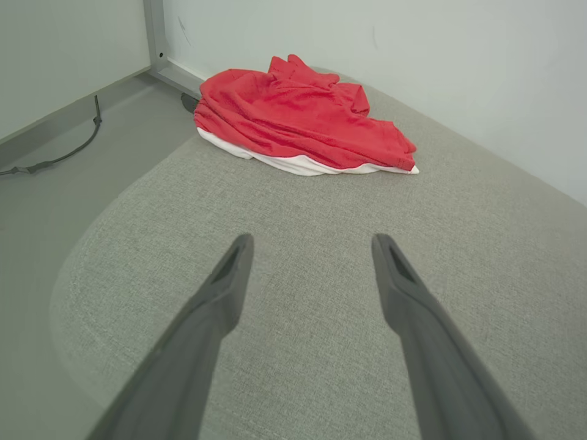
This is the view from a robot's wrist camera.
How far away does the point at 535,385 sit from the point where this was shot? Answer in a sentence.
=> The point at 535,385 appears at a camera distance of 0.238 meters.
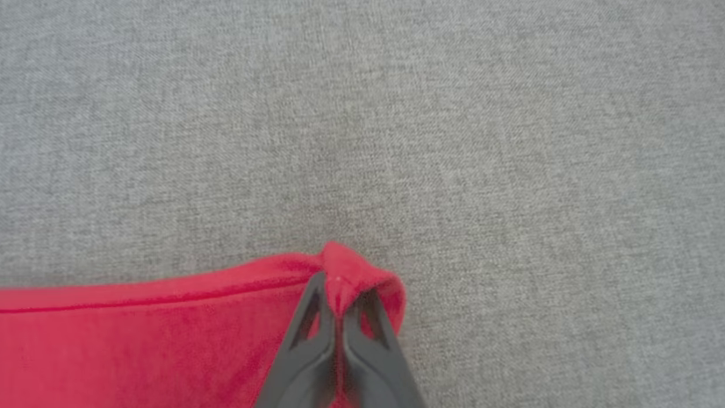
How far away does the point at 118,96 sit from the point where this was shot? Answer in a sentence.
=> The point at 118,96 appears at a camera distance of 0.138 meters.
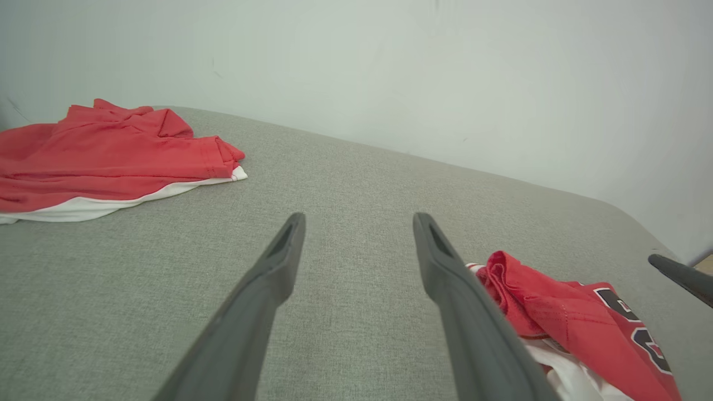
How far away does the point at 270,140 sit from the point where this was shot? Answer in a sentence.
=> The point at 270,140 appears at a camera distance of 0.391 meters.
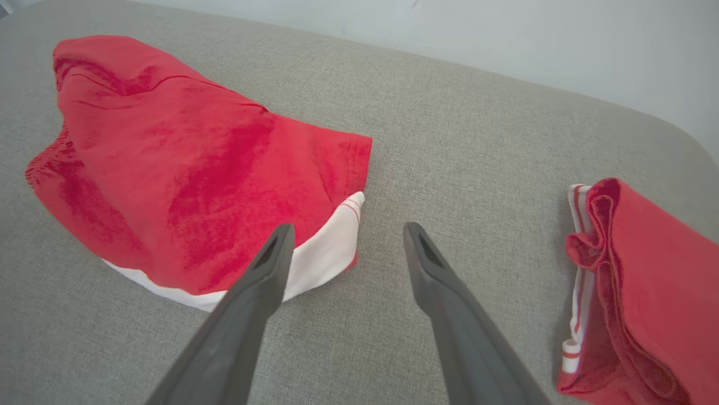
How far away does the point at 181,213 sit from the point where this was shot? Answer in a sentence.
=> The point at 181,213 appears at a camera distance of 0.163 meters.
